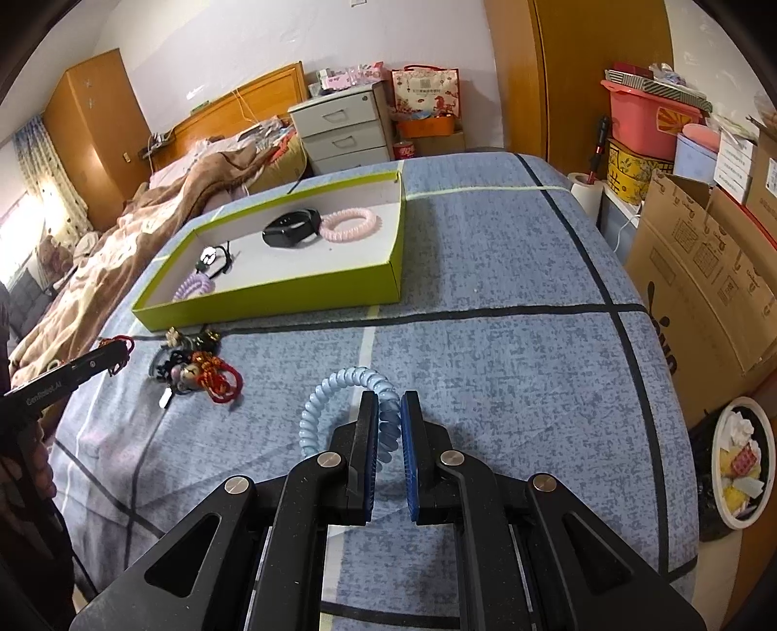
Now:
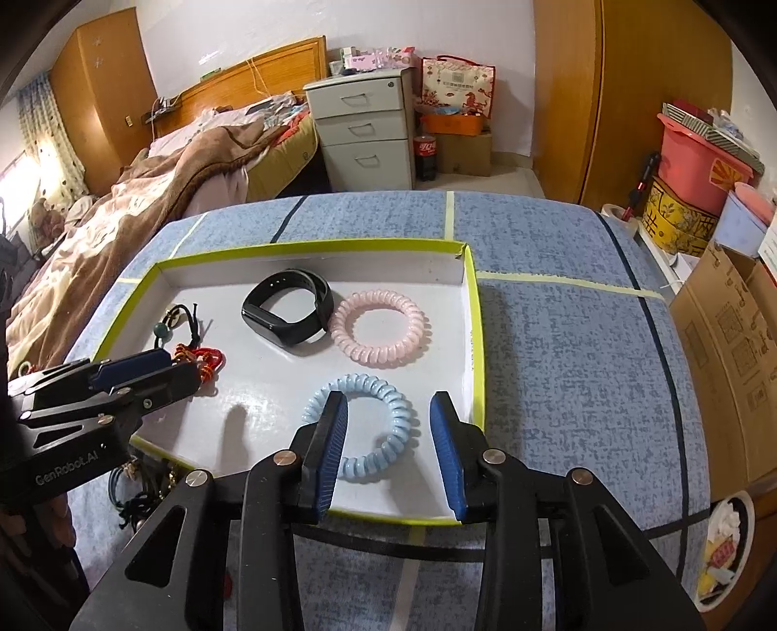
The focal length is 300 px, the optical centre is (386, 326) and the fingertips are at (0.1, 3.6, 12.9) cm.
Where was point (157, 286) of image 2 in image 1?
[192, 247]
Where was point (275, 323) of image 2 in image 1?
[286, 229]
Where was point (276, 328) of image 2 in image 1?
[286, 232]
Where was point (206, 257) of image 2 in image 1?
[231, 217]
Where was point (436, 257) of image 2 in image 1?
[383, 185]
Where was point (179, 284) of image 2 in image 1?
[210, 243]
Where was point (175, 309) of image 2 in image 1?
[211, 253]
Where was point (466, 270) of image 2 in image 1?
[400, 187]
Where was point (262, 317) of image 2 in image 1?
[278, 228]
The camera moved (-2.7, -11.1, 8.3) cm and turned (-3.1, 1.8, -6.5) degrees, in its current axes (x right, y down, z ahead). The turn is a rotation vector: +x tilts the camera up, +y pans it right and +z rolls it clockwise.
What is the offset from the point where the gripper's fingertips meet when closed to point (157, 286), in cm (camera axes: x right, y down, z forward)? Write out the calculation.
Match in image 1: (192, 247)
Lens distortion: too large to triangulate
Depth by eye ≈ 22.3 cm
Right of the camera ≈ -21.9 cm
Down from the camera ≈ -3.8 cm
From the fingertips = (right, down, depth) - fingertips = (-21.9, -3.8, 22.3) - (0.1, 3.6, 12.9) = (-22.0, -7.4, 9.4) cm
Would the fingertips close on that exact spot? no
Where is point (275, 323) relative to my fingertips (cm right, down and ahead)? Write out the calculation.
Match in image 1: (286, 229)
Lens distortion: too large to triangulate
Depth by eye ≈ 16.3 cm
Right of the camera ≈ -6.4 cm
Down from the camera ≈ -0.1 cm
From the fingertips = (right, down, depth) - fingertips = (-6.4, -0.1, 16.3) - (0.1, 3.6, 12.9) = (-6.5, -3.7, 3.4) cm
Would the fingertips close on that exact spot? no
